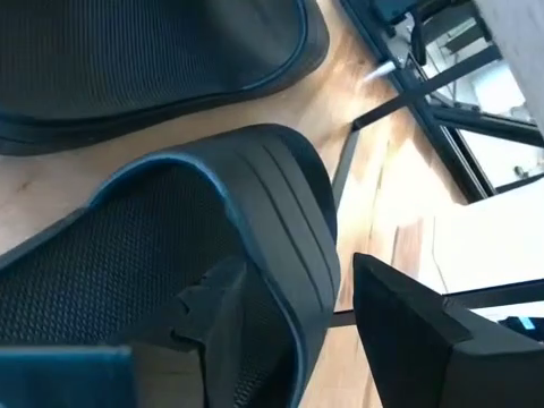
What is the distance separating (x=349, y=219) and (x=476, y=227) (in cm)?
16.5

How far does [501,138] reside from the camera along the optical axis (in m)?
0.444

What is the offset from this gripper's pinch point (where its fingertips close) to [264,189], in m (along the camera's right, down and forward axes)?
(-0.013, -0.026, 0.034)

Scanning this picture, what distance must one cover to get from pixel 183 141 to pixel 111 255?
0.073 m

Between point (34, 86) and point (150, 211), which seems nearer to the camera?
point (34, 86)

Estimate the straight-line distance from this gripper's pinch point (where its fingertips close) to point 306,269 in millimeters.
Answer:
41

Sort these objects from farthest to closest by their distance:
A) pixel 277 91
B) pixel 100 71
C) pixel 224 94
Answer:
pixel 277 91
pixel 224 94
pixel 100 71

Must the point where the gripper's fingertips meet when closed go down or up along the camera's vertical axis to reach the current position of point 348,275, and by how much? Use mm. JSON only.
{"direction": "down", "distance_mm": 28}

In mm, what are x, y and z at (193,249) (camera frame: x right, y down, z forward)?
(-33, 19, 152)

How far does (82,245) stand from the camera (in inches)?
4.94

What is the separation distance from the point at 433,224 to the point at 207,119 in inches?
11.36

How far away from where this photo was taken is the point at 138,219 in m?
0.142

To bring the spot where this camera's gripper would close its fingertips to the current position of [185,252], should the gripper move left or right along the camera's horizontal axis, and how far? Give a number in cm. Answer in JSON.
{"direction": "left", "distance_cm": 4.6}

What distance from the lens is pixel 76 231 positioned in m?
0.126

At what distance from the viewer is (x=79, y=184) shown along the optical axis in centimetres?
13.9

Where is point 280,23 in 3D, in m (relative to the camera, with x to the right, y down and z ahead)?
(0.005, -0.115, 0.234)

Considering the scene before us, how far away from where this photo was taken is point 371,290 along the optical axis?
88 millimetres

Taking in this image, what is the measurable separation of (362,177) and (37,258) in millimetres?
244

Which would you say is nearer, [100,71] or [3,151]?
[3,151]

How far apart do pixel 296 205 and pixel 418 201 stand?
10.32 inches

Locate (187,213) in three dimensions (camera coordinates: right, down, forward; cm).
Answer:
(-3.6, 0.4, 15.5)

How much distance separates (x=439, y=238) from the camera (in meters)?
0.378

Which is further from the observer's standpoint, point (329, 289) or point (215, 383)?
point (329, 289)

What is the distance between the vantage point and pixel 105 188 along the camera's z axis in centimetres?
13.8

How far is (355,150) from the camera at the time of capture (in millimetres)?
311

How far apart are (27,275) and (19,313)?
0.45 inches

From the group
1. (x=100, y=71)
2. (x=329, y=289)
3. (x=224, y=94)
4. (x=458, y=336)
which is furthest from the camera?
(x=224, y=94)
